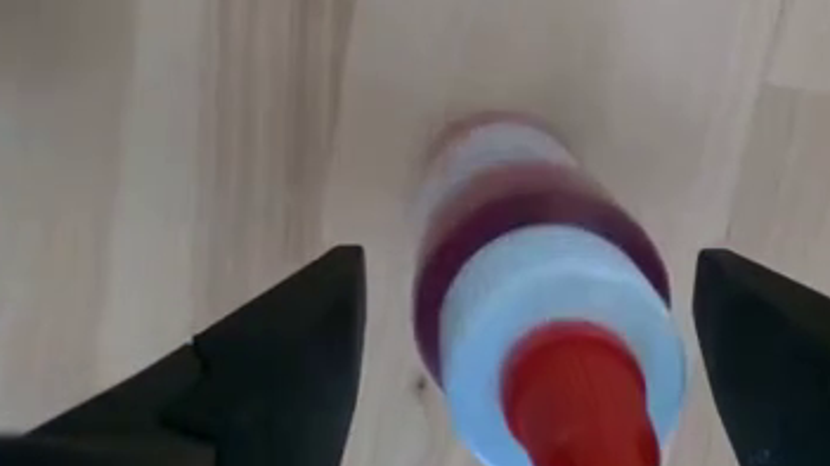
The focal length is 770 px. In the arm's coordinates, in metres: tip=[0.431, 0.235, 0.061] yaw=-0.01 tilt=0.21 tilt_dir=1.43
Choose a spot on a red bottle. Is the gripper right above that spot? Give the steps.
Red bottle: pixel (547, 320)
Spot straight below the gripper: (542, 283)
Error right in the picture ≈ -0.003 m
Error up in the picture ≈ 0.005 m (measured in the arm's xy plane; from this camera angle, the point appears below the landing spot)
Picture right, in the arm's axes = (cos(yaw), sin(yaw)) = (cos(-0.01), sin(-0.01)) = (1.000, -0.010)
Picture up, in the arm's axes = (-sin(yaw), cos(yaw)) = (0.010, 1.000)
Move = error right × picture right + error up × picture up = -0.003 × (1.000, -0.010) + 0.005 × (0.010, 1.000) = (-0.003, 0.005) m
Target = tip + move = (0.431, 0.235) + (-0.003, 0.005) = (0.428, 0.240) m
Length of the move = √((-0.003)² + 0.005²) = 0.006 m
Lined up (within 0.02 m)? 0.006 < 0.02, so yes
